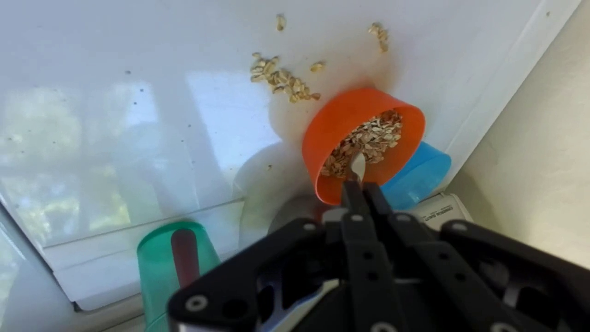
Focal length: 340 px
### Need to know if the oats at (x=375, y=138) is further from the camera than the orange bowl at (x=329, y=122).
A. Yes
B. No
A

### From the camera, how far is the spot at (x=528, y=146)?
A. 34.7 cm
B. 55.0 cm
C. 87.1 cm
B

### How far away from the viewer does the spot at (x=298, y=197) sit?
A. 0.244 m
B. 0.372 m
B

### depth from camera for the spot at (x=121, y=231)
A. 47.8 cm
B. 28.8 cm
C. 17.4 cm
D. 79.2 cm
B

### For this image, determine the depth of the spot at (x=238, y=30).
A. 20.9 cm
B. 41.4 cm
A

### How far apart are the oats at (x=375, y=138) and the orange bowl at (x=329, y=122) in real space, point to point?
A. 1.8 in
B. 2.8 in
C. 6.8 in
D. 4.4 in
B

